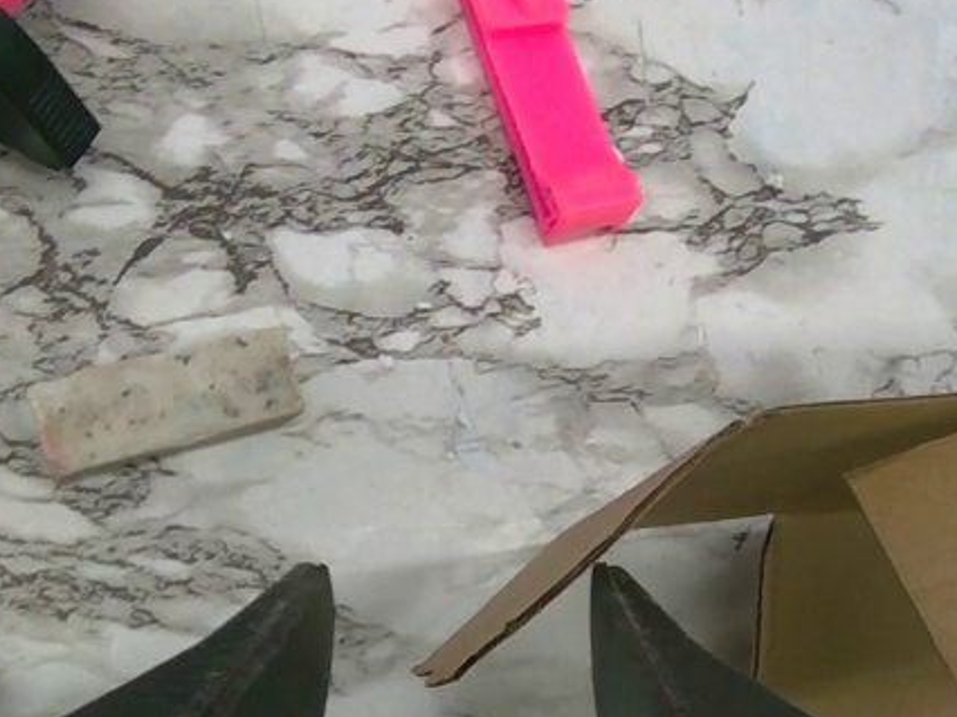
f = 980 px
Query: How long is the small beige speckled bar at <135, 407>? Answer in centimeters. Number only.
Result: 5.3
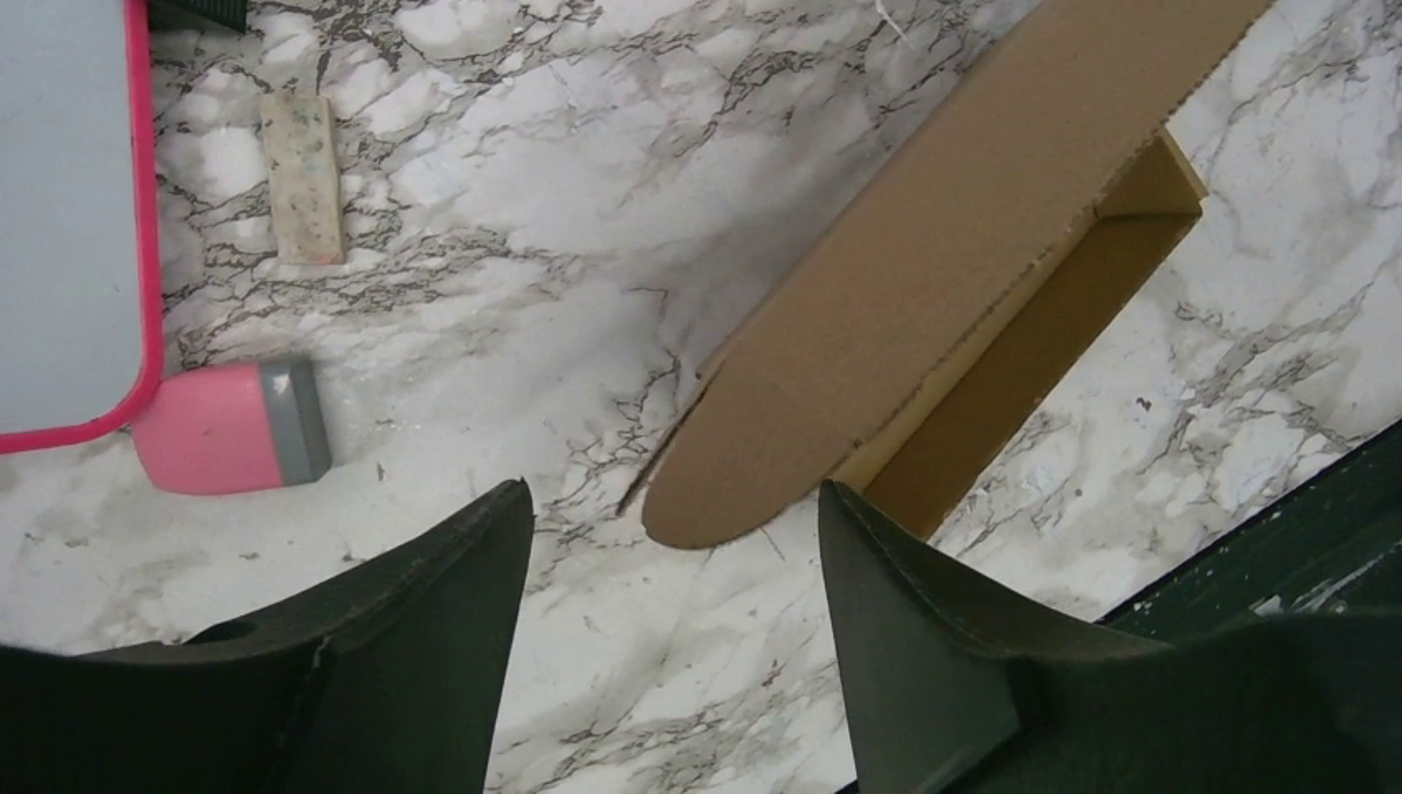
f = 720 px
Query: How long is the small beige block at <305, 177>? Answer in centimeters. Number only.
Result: 5.3
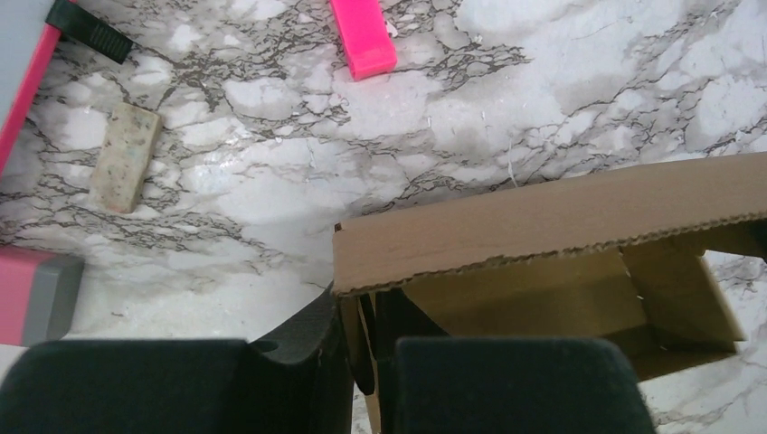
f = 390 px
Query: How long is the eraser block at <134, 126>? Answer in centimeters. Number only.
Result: 5.3
